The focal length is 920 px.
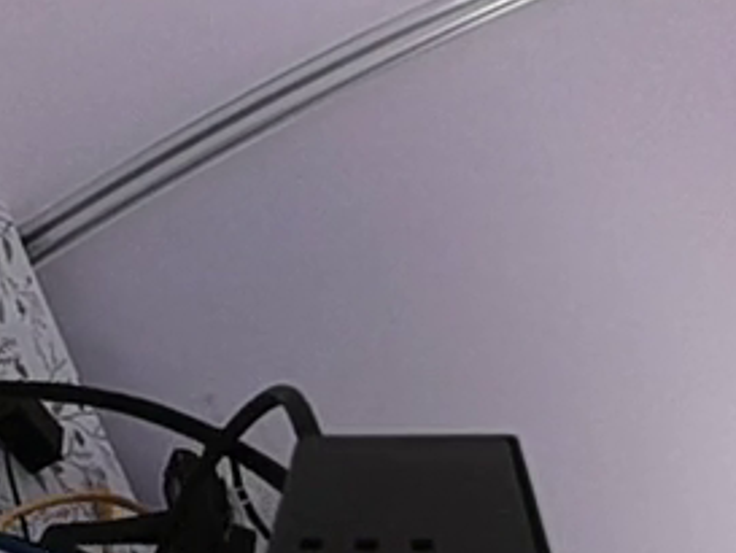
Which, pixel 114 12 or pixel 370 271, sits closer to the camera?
pixel 114 12

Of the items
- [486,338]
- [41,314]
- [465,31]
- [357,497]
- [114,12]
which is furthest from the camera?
[465,31]

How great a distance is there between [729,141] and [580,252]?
17.9cm

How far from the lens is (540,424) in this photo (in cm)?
76.4

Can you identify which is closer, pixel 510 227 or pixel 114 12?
pixel 114 12

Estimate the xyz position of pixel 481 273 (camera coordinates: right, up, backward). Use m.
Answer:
(0.098, 0.003, -0.791)

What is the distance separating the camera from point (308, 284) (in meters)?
0.80

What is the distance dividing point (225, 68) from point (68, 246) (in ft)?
0.75

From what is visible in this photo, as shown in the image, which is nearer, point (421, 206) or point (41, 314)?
point (41, 314)

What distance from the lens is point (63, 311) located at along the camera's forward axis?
821 mm

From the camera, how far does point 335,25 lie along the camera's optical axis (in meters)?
0.78

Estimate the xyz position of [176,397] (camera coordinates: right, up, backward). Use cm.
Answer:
(-17.0, -10.5, -79.6)

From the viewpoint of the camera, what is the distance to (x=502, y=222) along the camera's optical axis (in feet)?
2.62

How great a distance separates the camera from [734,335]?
2.509 feet

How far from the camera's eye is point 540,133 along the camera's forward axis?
810 mm

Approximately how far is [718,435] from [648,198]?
21.8 cm

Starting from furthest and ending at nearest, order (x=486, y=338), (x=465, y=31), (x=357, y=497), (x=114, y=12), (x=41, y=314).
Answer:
(x=465, y=31) → (x=486, y=338) → (x=41, y=314) → (x=114, y=12) → (x=357, y=497)

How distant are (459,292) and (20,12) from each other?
0.43 m

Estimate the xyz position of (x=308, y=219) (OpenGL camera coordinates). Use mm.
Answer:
(-52, 50, -813)

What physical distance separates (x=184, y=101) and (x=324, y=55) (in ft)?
0.43

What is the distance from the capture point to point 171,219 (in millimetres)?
826

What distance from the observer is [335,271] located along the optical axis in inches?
31.59

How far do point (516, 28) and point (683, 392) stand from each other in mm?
364
